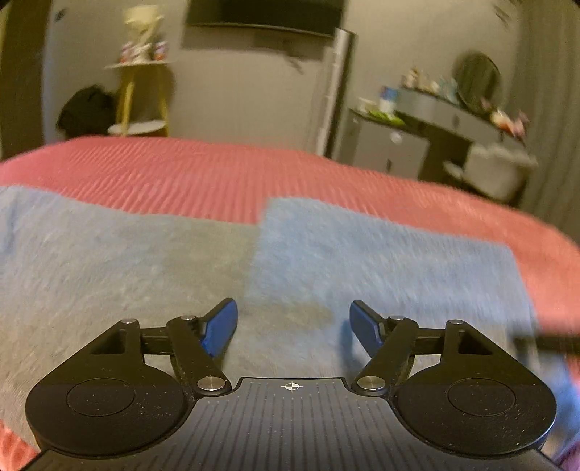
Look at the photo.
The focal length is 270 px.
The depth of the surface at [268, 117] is 1.64 m.
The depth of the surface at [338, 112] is 1.40 m.
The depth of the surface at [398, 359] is 0.07 m.
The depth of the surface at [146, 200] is 0.30 m.
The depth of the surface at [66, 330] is 0.13 m.
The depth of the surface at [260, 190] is 0.36 m.
